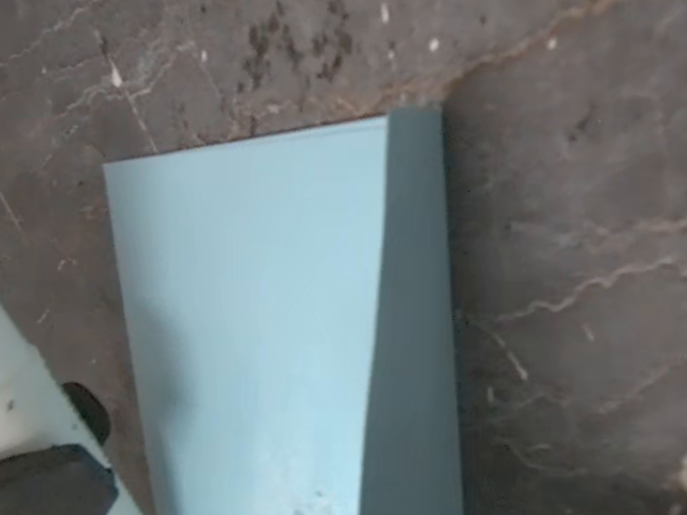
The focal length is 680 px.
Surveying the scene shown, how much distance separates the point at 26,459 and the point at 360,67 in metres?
0.10

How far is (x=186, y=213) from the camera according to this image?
0.17 metres

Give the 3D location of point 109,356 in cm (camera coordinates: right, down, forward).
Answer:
(-6.4, 2.8, 20.7)

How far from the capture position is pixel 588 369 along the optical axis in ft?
0.32

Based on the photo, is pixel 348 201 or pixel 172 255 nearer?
pixel 348 201

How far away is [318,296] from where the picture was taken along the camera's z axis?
138 mm

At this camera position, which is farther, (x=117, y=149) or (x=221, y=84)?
(x=117, y=149)

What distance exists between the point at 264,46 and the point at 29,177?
0.375 feet

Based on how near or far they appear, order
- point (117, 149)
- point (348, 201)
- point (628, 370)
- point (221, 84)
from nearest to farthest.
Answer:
point (628, 370), point (348, 201), point (221, 84), point (117, 149)

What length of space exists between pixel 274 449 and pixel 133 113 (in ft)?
0.27

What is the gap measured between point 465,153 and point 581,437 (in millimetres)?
46

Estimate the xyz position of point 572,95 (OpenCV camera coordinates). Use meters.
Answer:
(0.033, -0.021, 0.097)

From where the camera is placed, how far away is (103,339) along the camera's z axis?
210 millimetres

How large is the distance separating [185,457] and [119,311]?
0.141 feet

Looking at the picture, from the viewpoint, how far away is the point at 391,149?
0.367 feet

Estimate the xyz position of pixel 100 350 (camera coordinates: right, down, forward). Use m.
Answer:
(-0.068, 0.027, 0.212)

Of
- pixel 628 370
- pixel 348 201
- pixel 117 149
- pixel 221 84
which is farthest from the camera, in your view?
pixel 117 149

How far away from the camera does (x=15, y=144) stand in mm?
233

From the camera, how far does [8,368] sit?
15.2cm

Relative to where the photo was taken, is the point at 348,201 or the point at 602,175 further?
the point at 348,201

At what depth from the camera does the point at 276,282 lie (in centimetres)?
14.7

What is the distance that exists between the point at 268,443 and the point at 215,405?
20 millimetres

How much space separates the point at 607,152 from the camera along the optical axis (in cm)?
9.4
